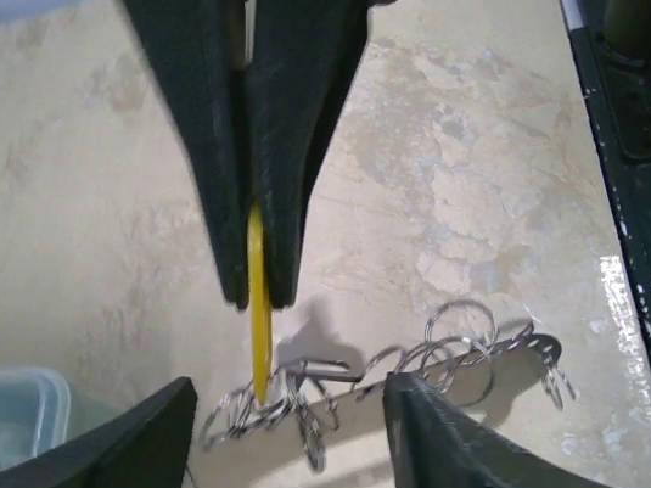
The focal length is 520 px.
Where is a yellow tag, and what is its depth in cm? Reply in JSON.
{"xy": [254, 228], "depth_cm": 11.0}
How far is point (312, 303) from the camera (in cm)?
38.8
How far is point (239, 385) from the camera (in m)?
0.380
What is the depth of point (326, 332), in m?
0.376
